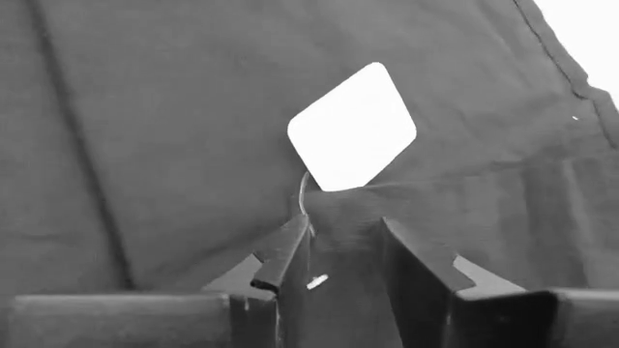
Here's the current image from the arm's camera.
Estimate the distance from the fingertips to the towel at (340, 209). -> From the fingertips, the distance to the towel at (340, 209) comes to 0.020 m.
